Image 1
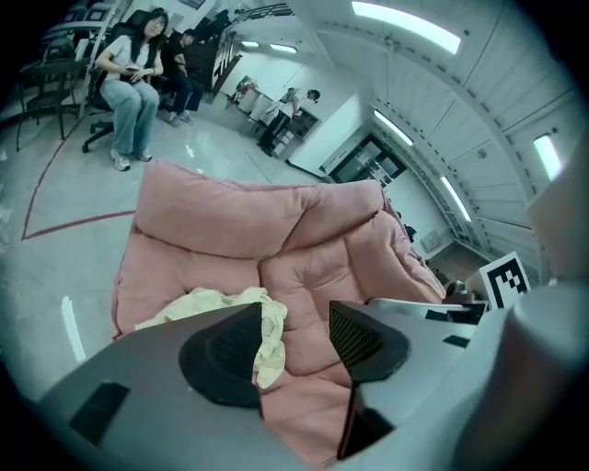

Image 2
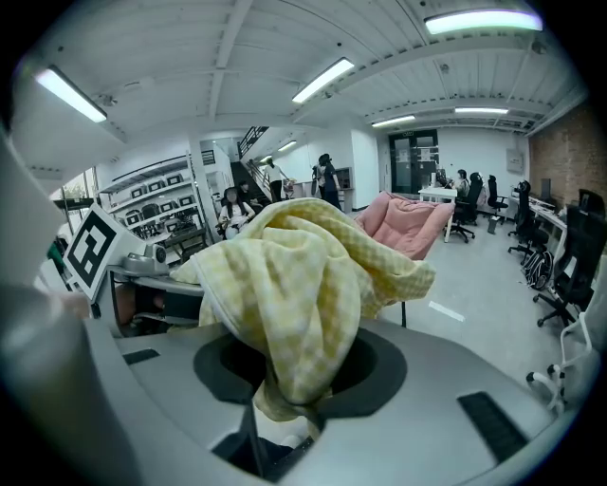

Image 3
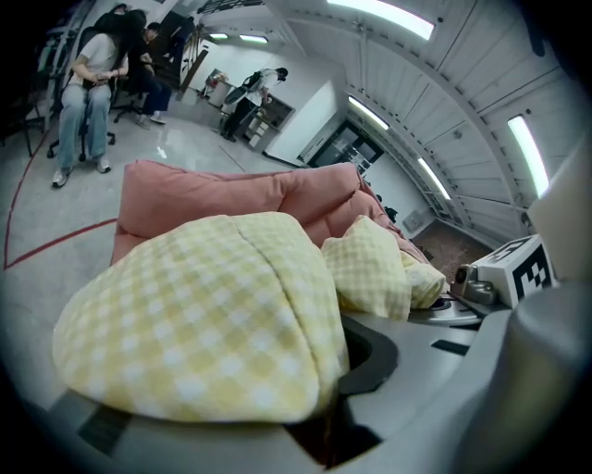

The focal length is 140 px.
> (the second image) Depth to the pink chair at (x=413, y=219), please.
0.71 metres
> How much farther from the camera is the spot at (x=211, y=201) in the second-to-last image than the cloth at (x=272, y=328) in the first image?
2.45 metres
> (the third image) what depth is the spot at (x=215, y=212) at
0.30 metres
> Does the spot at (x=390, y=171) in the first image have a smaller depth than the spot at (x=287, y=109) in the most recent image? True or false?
false
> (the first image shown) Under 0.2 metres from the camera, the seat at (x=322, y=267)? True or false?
false
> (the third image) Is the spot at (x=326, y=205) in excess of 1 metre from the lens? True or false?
false
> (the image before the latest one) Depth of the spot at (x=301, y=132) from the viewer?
4.35 metres
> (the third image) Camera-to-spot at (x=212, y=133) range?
1.95 metres
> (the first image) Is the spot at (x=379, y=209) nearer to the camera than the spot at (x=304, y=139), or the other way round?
the spot at (x=379, y=209)
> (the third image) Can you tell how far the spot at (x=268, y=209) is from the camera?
0.40 metres
